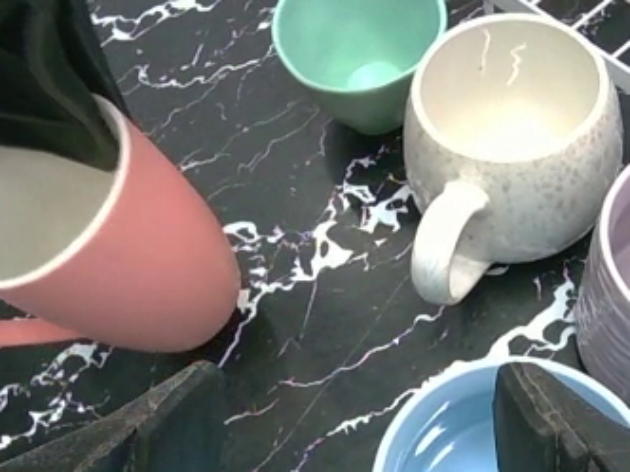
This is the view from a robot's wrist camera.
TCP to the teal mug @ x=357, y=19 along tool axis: 11.5 in
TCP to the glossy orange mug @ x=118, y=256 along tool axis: 3.8 in
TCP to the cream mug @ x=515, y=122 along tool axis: 7.4 in
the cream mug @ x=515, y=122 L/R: right
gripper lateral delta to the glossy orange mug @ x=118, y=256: 3.5 in to the left
